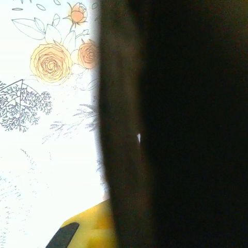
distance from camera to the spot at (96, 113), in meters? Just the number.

0.244

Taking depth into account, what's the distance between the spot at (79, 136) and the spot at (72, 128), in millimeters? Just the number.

14

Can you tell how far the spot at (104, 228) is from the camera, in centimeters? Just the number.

6.3

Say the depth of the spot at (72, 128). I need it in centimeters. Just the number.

22.7

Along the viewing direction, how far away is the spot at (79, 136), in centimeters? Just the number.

23.6

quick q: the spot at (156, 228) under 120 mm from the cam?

yep

